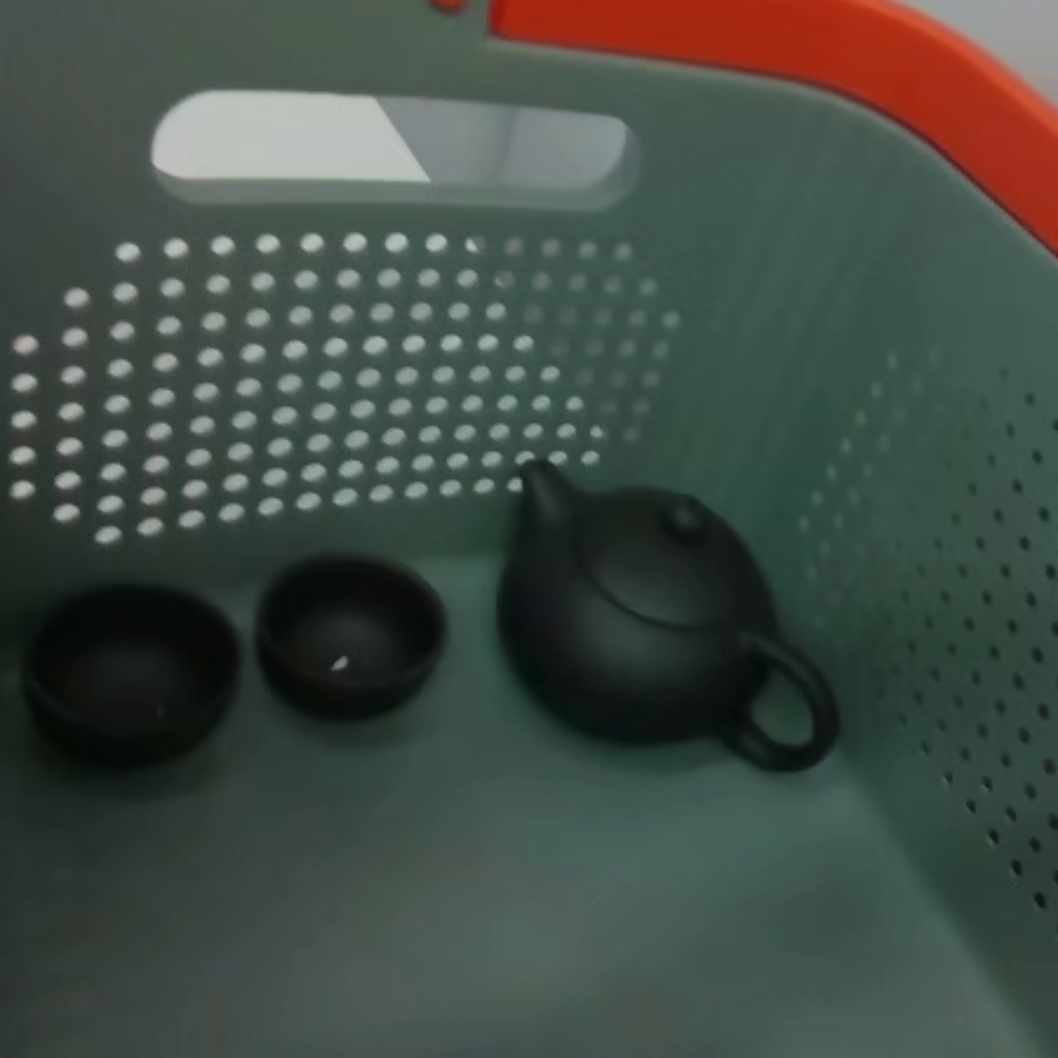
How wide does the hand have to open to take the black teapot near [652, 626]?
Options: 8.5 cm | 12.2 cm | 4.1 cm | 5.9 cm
8.5 cm
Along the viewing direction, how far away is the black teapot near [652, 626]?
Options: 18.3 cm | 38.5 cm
38.5 cm
